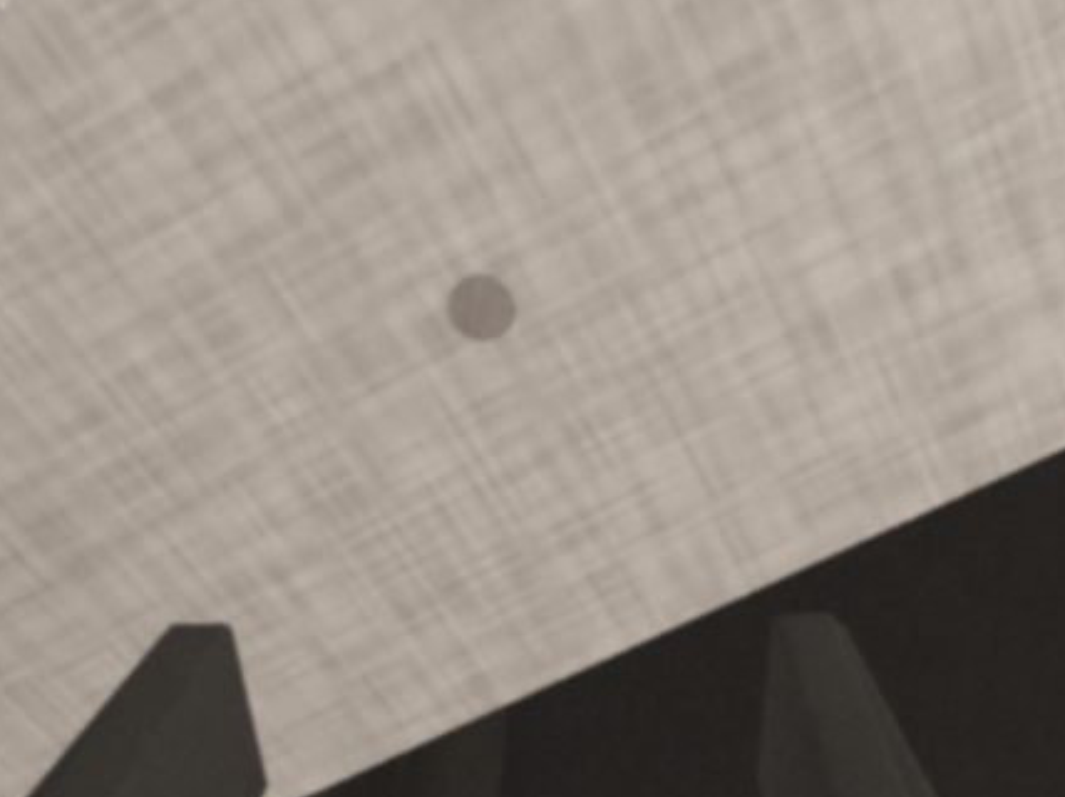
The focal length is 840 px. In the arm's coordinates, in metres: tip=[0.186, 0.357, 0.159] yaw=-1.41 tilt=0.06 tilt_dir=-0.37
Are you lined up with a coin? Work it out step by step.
Coin: pixel (482, 306)
Spot straight below the gripper: (547, 307)
Error right in the image ≈ -0.020 m
Error up in the image ≈ 0.000 m
Image right, in the arm's axes = (cos(yaw), sin(yaw)) = (cos(-1.41), sin(-1.41)) = (0.160, -0.987)
Image up, in the arm's axes = (-sin(yaw), cos(yaw)) = (0.987, 0.160)
Move = error right * image right + error up * image up = -0.020 * (0.160, -0.987) + 0.000 * (0.987, 0.160) = (-0.003, 0.020) m
New position = tip + move = (0.186, 0.357) + (-0.003, 0.020) = (0.183, 0.377) m
Distance to move = sqrt((-0.003)^2 + 0.020^2) = 0.02022 m
Lined up (within 0.02 m)? 0.02022 >= 0.02, so no
